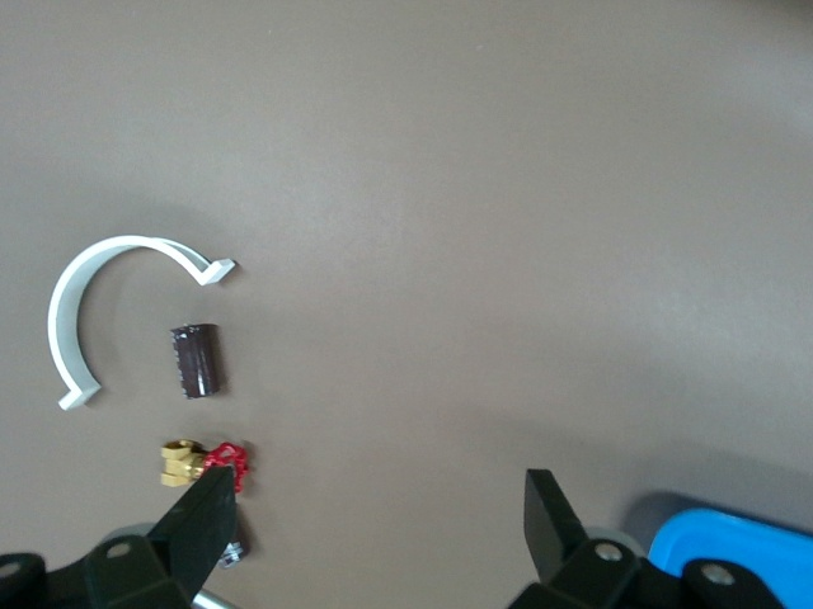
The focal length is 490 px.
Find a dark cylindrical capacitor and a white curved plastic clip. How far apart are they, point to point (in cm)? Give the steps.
Dark cylindrical capacitor: at (194, 360), depth ≈ 41.6 cm
White curved plastic clip: at (66, 317), depth ≈ 43.5 cm
Gap in the image plane ≈ 12.9 cm
Depth gap = 43.5 - 41.6 = 1.9 cm
Total distance = √(gap in the image plane² + depth gap²) = √(12.9² + 1.9²) = 13.0 cm
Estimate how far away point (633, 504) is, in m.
0.413
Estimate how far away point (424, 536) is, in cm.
43.2
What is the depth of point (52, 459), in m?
0.461
